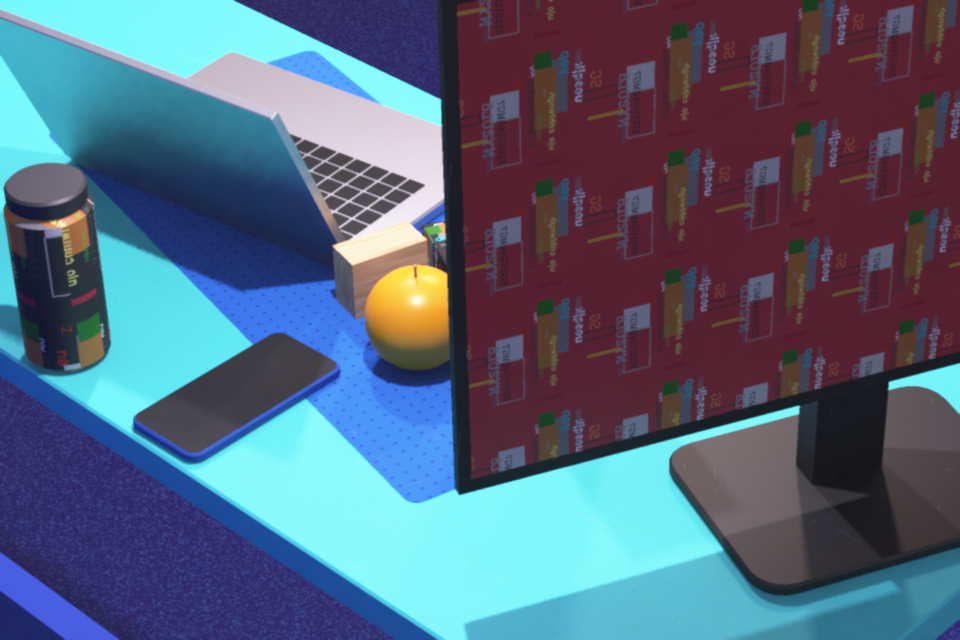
(1) Depth order question: does the block at (374, 262) come after the surface at (523, 49) going away from the camera? (yes/no)
Solution: Yes.
(2) Depth check: which is nearer the camera, the laptop at (233, 140) or the surface at (635, 433)?
Solution: The surface at (635, 433).
(3) Depth reading at the surface at (319, 371)?
Solution: 6.2 feet.
